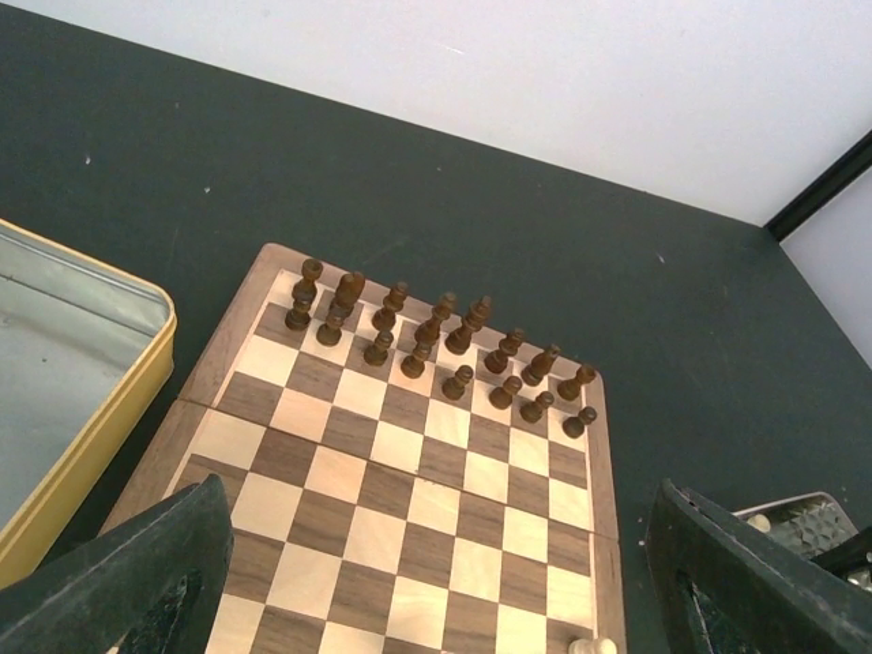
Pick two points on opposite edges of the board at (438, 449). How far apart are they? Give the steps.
Real span ≈ 30.2 cm
Edges: (149, 449), (608, 449)
Apparent span = 608 - 149 = 459 px
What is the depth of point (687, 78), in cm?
65.6
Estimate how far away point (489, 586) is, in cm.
29.9
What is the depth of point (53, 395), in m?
0.291
